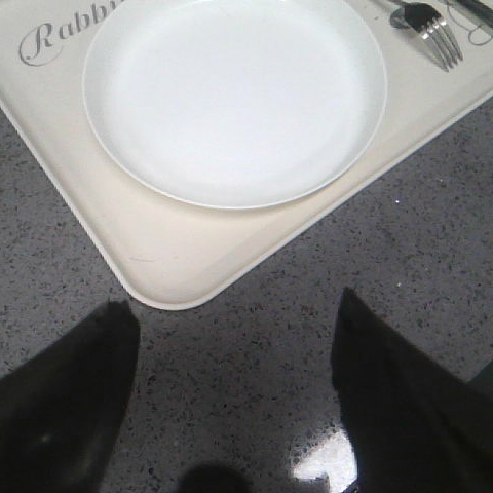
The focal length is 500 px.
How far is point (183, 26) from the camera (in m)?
0.346
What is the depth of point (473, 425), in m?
0.071
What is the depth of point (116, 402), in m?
0.102
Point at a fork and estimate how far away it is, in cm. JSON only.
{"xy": [421, 15], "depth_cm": 33.5}
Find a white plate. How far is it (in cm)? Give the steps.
Location: (229, 103)
Opposite edges: (85, 104), (384, 104)
Apparent size = 384 - 85 = 299 px
Real size ≈ 18.0 cm
Distance from the camera = focal length × real size / apparent size = 500 × 18.0 / 299 = 30.1 cm
